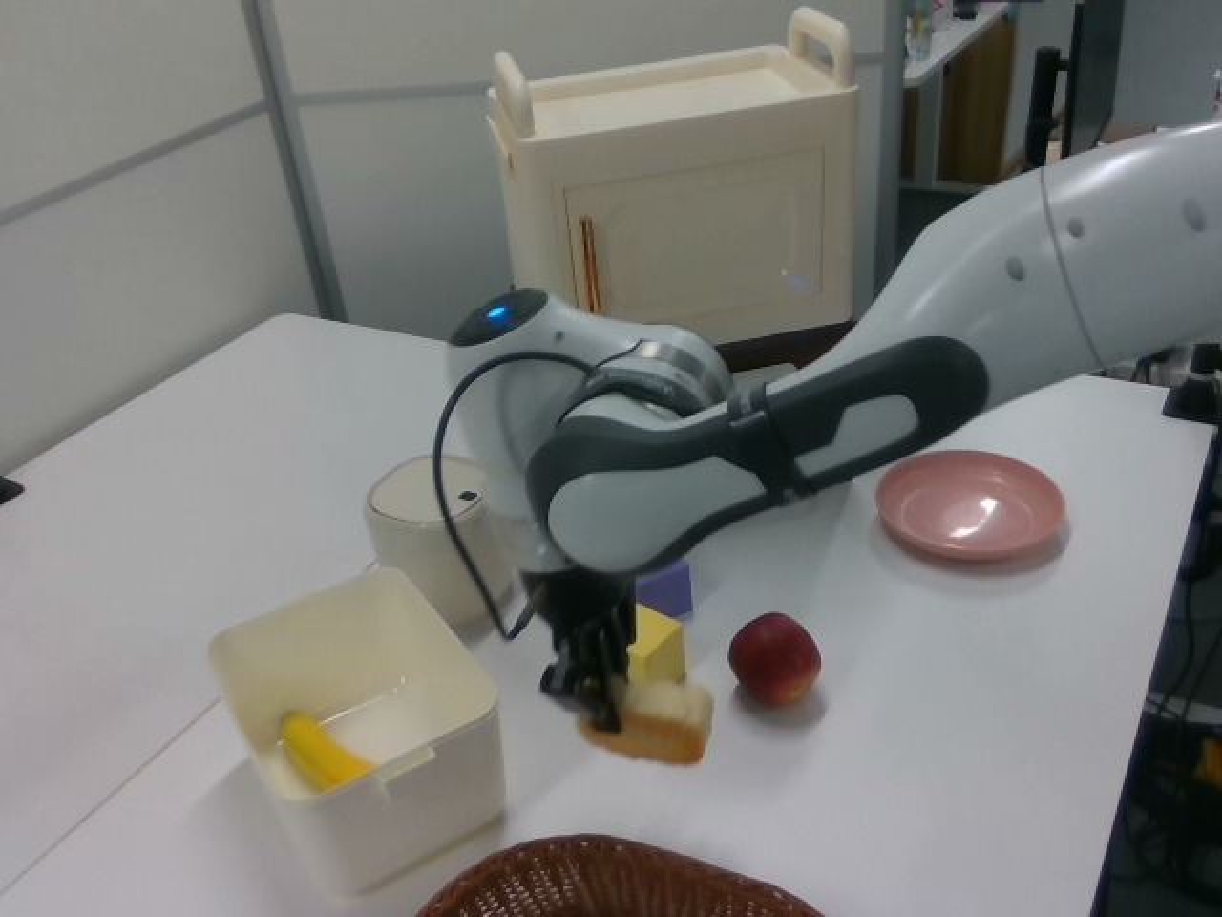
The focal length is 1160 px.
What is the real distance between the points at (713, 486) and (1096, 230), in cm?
22.7
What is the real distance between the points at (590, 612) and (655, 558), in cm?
17.7
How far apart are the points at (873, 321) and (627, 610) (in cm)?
38.7
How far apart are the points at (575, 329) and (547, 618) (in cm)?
22.6
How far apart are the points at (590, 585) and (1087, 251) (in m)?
0.40
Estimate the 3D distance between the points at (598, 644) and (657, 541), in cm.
23.0
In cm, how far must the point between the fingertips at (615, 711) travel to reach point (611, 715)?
2.9
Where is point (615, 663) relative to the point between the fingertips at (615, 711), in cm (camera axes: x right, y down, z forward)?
0.0, -4.0, -1.0
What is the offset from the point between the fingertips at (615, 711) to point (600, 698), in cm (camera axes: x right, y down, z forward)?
-1.2, -2.0, -4.8
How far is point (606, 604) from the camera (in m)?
0.82
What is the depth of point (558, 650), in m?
0.84
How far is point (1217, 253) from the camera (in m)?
0.55
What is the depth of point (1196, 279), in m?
0.55
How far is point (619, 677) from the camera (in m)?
0.92
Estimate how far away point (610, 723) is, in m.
0.90
